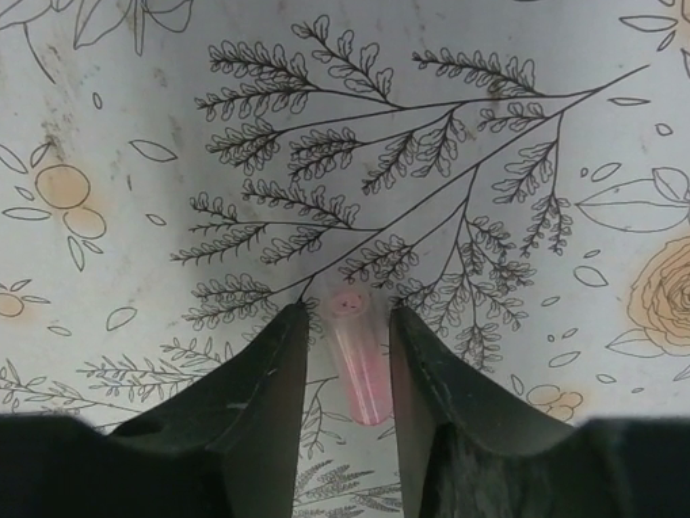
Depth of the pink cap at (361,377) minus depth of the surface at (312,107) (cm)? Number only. 4.2
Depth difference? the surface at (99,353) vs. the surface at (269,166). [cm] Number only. 3.3
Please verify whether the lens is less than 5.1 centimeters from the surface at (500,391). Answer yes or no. no
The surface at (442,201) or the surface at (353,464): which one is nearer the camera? surface at (442,201)
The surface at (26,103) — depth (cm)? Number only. 12.2
